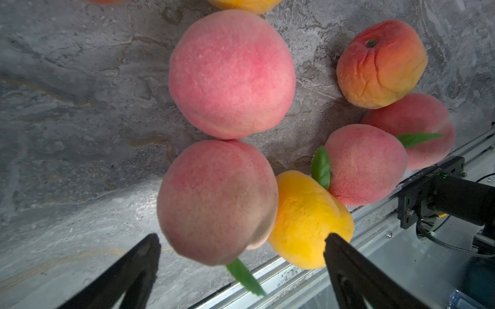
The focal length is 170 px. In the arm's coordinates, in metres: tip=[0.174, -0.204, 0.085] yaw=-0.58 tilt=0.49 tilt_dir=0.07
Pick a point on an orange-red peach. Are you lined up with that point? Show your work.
Orange-red peach: at (384, 59)
Where the gripper would land: (243, 244)
Error right in the image ≈ 0.138 m
Error up in the image ≈ 0.107 m
Image right, in the arm's axes = (cos(yaw), sin(yaw)) = (cos(-0.58), sin(-0.58)) = (0.836, -0.548)
Image up, in the arm's axes = (-sin(yaw), cos(yaw)) = (0.548, 0.836)
Move = error right * image right + error up * image up = 0.138 * (0.836, -0.548) + 0.107 * (0.548, 0.836) = (0.174, 0.014) m
Goal = tip + move = (0.174, -0.204) + (0.174, 0.014) = (0.348, -0.190) m
Length of the move = sqrt(0.174^2 + 0.014^2) = 0.175 m
Lined up (within 0.02 m)? 0.175 >= 0.02, so no
